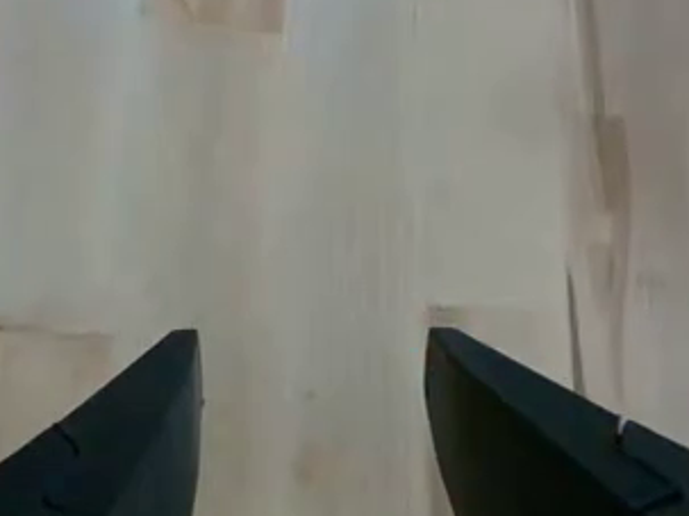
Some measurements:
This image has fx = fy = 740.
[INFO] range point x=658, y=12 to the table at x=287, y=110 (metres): 0.133
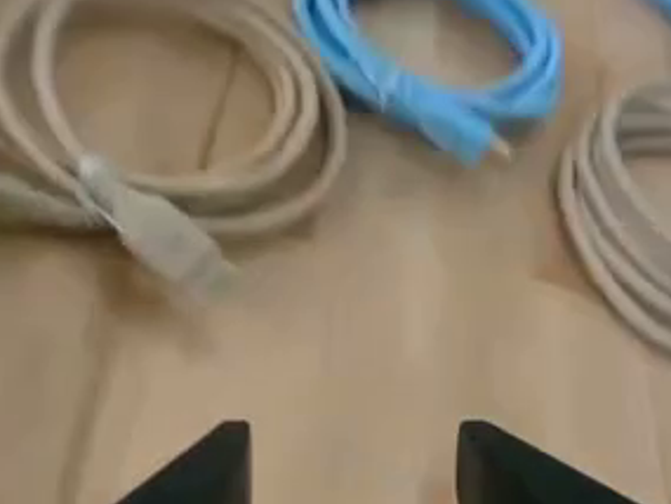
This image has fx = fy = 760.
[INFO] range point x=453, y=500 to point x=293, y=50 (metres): 0.190
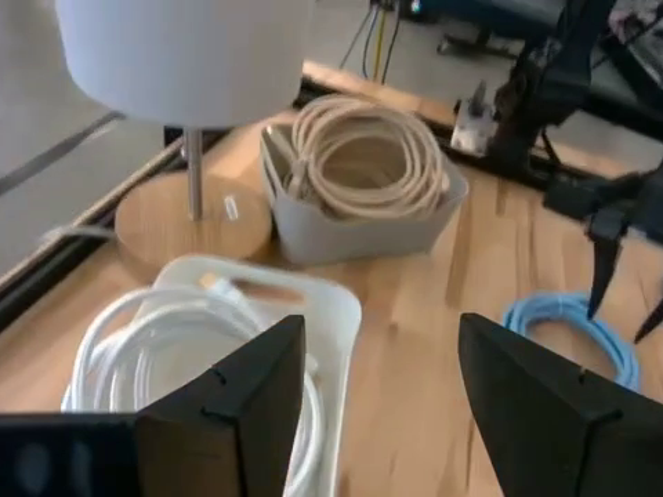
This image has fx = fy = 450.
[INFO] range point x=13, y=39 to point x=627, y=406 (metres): 3.530
